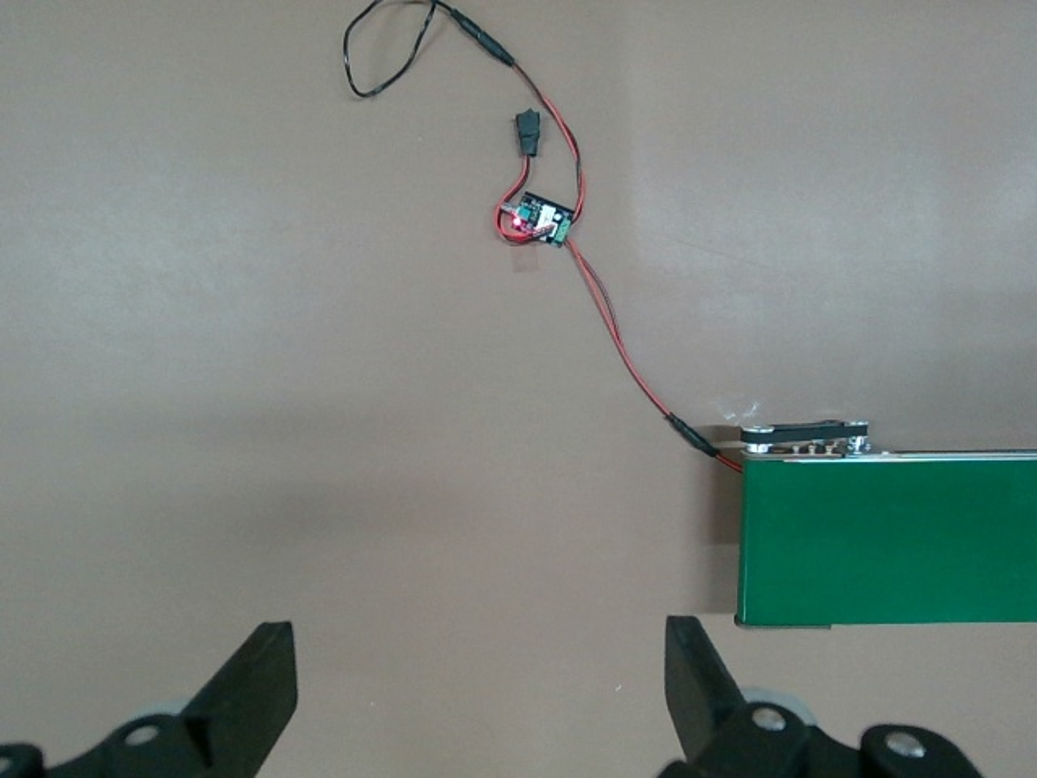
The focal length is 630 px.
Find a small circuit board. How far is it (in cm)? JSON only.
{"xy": [535, 214], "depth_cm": 56.5}
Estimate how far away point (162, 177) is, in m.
0.570
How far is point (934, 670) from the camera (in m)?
0.630
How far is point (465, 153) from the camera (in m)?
0.567
